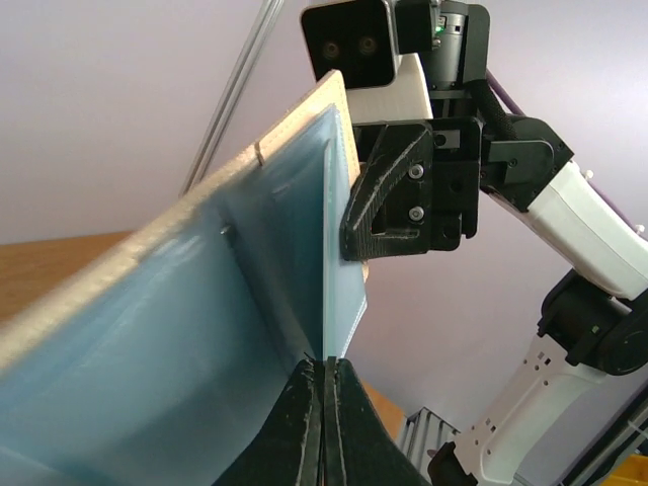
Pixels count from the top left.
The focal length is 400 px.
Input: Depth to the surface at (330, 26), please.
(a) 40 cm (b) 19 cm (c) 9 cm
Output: b
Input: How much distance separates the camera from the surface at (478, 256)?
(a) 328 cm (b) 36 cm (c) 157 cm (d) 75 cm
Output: d
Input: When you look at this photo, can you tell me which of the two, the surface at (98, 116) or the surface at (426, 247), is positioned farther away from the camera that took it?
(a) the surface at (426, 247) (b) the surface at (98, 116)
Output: b
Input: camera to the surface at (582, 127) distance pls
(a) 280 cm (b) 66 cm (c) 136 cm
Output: b
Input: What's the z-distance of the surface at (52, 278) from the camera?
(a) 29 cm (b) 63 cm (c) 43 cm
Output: b
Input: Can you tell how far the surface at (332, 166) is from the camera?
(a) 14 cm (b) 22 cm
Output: a
